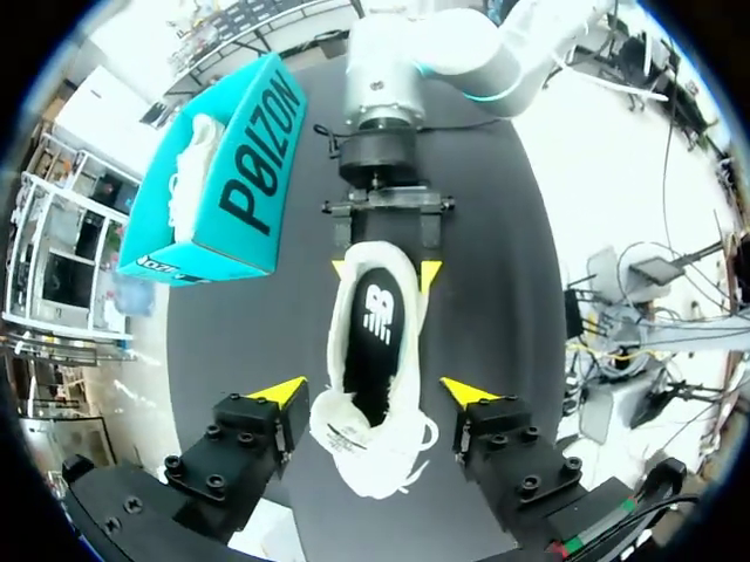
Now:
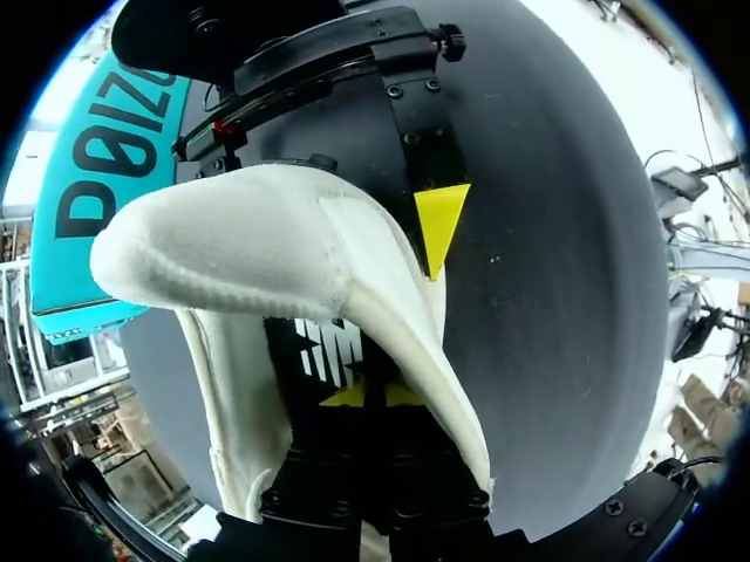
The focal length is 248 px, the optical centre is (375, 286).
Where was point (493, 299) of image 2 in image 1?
[447, 311]
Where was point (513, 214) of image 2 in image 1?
[463, 277]
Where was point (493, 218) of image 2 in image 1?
[454, 277]
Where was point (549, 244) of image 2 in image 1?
[478, 292]
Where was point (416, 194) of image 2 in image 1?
[422, 262]
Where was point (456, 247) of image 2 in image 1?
[435, 286]
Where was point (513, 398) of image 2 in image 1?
[453, 363]
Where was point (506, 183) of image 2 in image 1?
[463, 263]
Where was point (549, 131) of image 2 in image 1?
[494, 239]
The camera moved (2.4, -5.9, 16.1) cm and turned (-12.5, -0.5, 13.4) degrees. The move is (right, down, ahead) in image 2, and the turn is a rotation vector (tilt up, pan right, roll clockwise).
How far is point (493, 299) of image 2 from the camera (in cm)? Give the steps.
In image 1: (447, 311)
Lens distortion: too large to triangulate
Estimated depth ≈ 11.7 cm
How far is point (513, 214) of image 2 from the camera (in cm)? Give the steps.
In image 1: (463, 277)
Lens distortion: too large to triangulate
Estimated depth ≈ 11.1 cm
